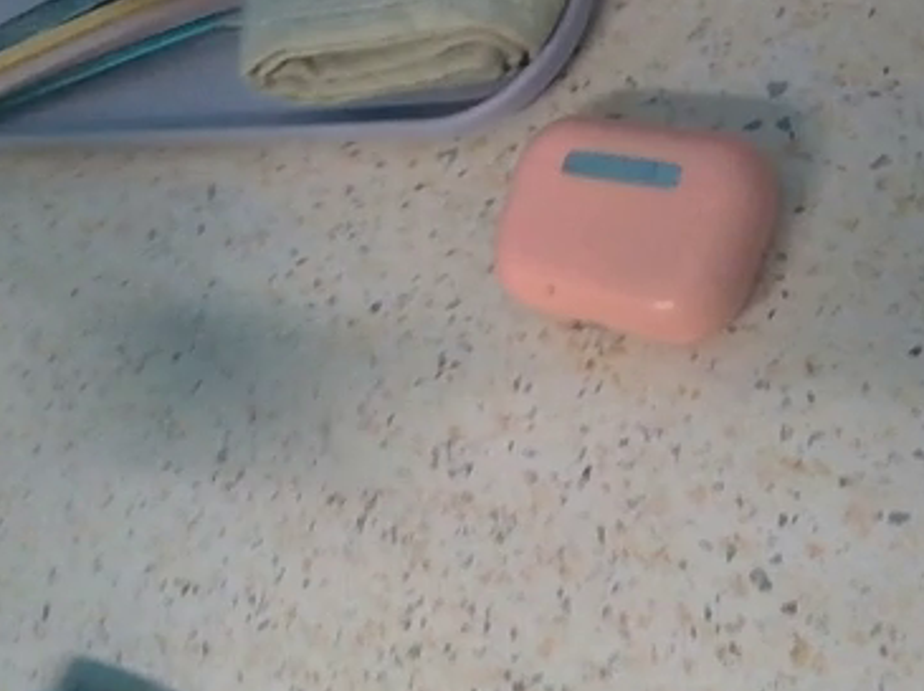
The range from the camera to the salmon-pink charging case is 20 cm.
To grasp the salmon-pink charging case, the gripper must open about 6 cm.
